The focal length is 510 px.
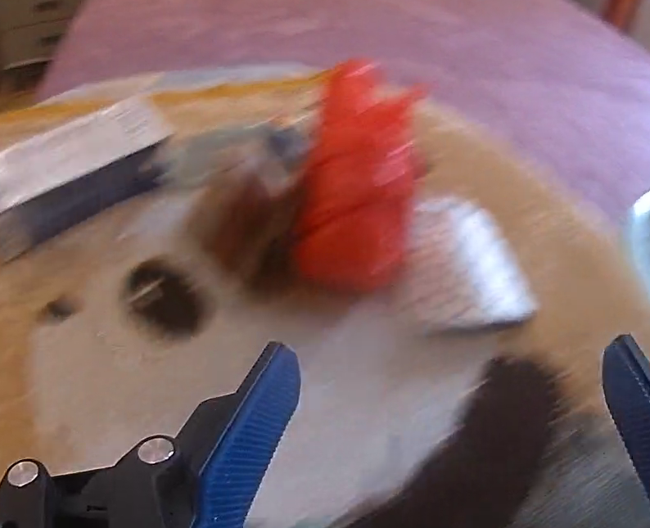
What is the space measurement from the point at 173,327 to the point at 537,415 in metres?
0.183

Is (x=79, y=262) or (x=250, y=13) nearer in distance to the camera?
(x=79, y=262)

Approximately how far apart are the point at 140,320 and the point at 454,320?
0.162m

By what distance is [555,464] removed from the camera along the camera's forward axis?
0.202 metres

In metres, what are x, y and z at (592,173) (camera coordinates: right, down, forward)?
(0.419, -0.142, 0.708)

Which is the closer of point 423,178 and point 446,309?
point 446,309

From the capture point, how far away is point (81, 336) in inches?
9.34

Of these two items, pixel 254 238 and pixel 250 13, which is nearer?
pixel 254 238

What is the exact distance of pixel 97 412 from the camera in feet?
0.698

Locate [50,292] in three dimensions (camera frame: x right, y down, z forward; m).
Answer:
(-0.155, 0.019, 0.251)

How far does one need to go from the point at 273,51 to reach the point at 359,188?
0.791m

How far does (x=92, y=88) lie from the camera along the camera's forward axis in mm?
396

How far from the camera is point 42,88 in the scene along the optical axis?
0.772m

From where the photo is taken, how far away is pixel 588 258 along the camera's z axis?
28.7cm

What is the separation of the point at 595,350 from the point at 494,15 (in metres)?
1.315

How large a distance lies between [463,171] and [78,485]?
0.310 m

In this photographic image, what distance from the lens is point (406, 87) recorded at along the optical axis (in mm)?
845

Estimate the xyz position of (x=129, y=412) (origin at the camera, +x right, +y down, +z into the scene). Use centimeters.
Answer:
(-9.3, 6.8, 21.5)

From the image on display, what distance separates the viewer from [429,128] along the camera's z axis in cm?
36.5

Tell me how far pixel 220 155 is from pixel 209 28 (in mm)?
804

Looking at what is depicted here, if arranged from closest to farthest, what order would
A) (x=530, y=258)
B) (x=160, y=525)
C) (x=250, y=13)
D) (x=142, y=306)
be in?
(x=160, y=525) < (x=142, y=306) < (x=530, y=258) < (x=250, y=13)

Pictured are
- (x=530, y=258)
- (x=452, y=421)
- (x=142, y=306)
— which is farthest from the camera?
(x=530, y=258)

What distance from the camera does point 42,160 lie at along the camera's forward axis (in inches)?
10.35
